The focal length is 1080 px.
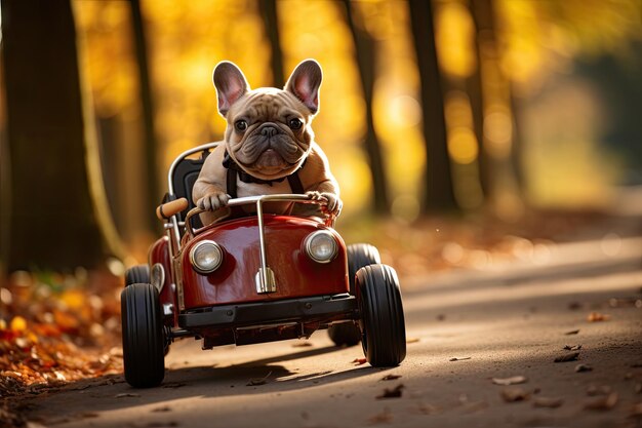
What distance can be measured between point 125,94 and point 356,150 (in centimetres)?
2131

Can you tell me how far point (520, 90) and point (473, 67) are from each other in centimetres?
1319

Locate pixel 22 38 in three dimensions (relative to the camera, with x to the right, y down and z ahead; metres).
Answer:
(-3.57, -2.09, 12.83)

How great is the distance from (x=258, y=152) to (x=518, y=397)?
2.39 meters

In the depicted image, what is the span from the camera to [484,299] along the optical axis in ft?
41.5

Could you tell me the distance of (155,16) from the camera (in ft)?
85.3

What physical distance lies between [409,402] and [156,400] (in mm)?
1667

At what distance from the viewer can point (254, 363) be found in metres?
8.58

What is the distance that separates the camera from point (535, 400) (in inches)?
216

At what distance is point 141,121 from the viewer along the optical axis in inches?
923

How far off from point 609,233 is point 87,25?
1323cm

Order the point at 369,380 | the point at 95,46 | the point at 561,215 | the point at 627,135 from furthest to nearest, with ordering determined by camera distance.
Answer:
the point at 627,135 > the point at 561,215 > the point at 95,46 > the point at 369,380

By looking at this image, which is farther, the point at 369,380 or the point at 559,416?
the point at 369,380

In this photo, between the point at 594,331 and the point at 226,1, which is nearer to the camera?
the point at 594,331

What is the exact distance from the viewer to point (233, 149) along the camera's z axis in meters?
7.10

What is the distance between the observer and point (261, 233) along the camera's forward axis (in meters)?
6.89

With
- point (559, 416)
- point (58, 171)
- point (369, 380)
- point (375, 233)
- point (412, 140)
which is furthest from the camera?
point (412, 140)

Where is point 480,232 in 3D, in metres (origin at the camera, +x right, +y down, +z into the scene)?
(3.46, 0.40, 23.33)

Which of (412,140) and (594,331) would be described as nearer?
(594,331)

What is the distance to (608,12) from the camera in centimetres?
2902

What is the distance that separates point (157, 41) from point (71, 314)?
17.6 meters

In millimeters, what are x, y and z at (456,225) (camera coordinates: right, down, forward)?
(2977, 247, 23562)

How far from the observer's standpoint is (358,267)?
8016mm
